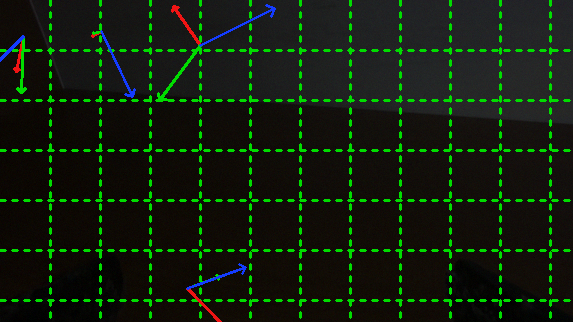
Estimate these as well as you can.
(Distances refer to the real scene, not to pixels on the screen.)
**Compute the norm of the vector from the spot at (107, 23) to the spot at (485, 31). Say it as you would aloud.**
sixty-three centimetres

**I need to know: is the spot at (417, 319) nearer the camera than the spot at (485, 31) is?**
yes

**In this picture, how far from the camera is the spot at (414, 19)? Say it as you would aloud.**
fifty-two centimetres

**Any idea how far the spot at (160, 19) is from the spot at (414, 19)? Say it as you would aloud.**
forty-two centimetres

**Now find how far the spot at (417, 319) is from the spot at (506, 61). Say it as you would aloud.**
forty-six centimetres

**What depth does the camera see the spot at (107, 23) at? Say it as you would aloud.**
sixty centimetres

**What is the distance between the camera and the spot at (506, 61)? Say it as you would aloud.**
fifty-three centimetres

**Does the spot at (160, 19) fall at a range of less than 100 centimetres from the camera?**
yes

